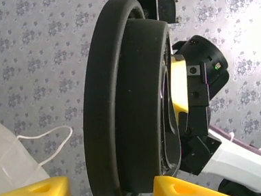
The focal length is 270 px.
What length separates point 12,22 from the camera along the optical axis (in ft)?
2.55

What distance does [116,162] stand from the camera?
0.269 feet

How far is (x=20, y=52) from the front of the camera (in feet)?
2.59

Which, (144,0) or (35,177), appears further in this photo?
(35,177)

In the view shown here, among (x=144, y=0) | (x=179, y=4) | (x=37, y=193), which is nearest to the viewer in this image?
(x=37, y=193)

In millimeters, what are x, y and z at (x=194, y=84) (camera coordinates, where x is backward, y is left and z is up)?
(-243, -57, 12)

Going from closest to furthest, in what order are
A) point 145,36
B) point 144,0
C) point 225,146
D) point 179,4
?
1. point 145,36
2. point 144,0
3. point 225,146
4. point 179,4

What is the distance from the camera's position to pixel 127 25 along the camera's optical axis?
0.10 metres

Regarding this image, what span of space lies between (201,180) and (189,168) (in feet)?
1.66

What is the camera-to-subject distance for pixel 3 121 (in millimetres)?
826

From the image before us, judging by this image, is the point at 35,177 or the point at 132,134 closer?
the point at 132,134

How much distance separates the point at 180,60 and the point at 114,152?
0.388 ft

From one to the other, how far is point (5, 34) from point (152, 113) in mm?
823

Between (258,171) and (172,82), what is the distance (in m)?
0.36

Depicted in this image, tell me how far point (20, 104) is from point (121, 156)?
80.4 cm

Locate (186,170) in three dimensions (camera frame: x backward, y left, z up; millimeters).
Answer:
(-356, -72, -94)

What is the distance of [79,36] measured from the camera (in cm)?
77.9

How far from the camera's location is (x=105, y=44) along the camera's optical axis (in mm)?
85

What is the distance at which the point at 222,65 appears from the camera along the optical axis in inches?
12.16

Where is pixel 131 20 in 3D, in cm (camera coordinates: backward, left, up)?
(-10.0, 0.0, 2.9)

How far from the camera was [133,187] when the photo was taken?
9.1 centimetres

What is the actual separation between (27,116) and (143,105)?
806 mm

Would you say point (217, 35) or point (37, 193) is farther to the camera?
point (217, 35)
